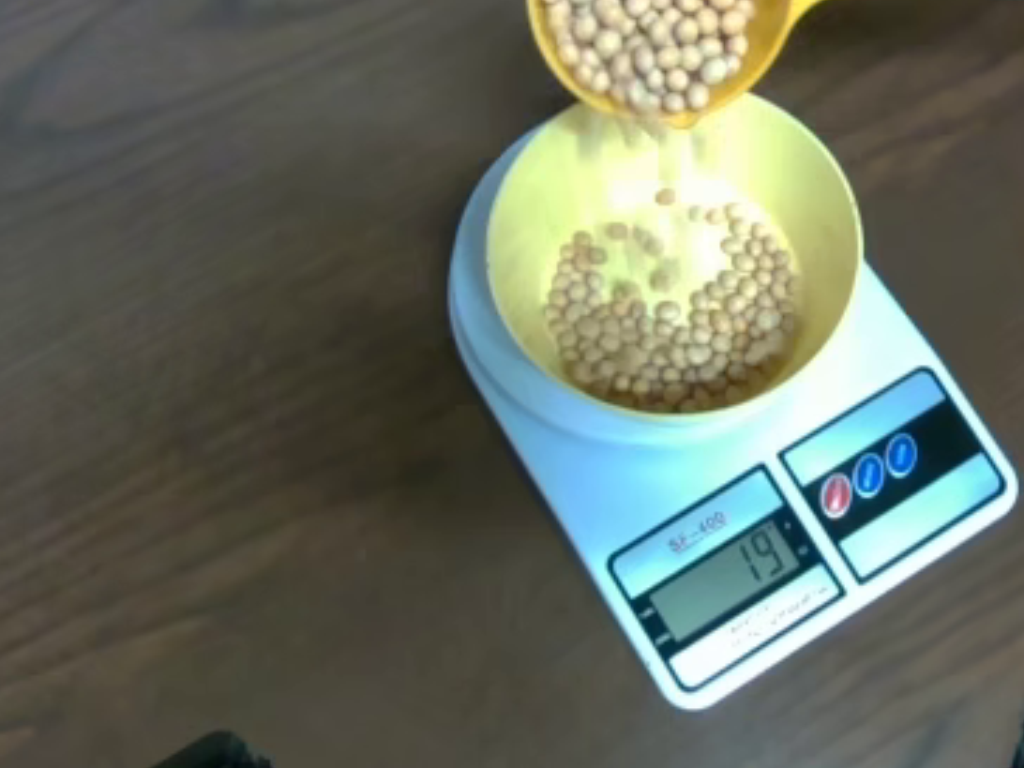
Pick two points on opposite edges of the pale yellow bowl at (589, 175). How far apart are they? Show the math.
Physical size ~ 11.9 cm
Edges: (488, 271), (858, 253)
Size in pixels = sqrt((858 - 488)**2 + (271 - 253)**2) = 370 px
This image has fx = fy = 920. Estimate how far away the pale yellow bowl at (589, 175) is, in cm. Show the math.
Distance = focal length * physical size / size in pixels = 920 * 11.9 / 370 = 29.6 cm
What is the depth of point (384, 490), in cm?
35.2
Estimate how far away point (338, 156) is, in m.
0.396
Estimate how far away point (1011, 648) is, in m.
0.332
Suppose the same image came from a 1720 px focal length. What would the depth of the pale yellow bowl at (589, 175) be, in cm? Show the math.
Distance = focal length * physical size / size in pixels = 1720 * 11.9 / 370 = 55.3 cm
